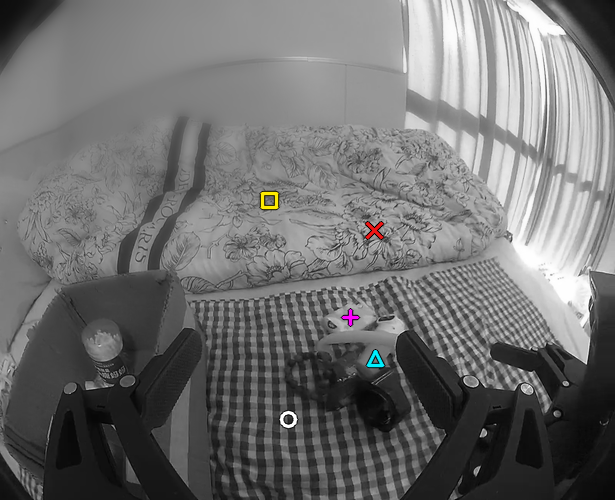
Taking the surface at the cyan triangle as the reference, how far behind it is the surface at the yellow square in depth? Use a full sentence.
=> From the camera, the surface at the yellow square is more distant than the surface at the cyan triangle by 0.321 m.
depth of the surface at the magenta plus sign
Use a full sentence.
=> The camera is separated from the surface at the magenta plus sign by 0.350 m.
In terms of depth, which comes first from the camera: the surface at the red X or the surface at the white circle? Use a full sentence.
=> Measured from the camera, the closer of the surface at the red X and the surface at the white circle is the surface at the white circle.
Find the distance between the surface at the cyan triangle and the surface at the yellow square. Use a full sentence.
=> The straight-line distance between the surface at the cyan triangle and the surface at the yellow square is 0.470 m.
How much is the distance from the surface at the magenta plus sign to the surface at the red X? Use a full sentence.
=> The distance from the surface at the magenta plus sign to the surface at the red X is 0.199 m.
